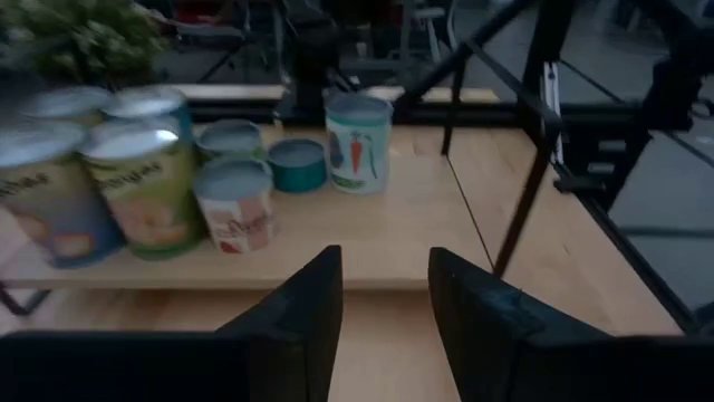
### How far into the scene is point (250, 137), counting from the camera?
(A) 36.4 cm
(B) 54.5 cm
A

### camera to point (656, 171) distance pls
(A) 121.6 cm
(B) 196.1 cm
B

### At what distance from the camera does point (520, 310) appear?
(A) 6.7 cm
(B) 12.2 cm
A

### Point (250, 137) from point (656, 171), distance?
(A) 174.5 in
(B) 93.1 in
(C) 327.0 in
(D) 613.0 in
B

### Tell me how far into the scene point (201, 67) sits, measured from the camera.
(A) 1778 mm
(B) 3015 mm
B

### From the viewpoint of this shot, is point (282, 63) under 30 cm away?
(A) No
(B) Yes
A

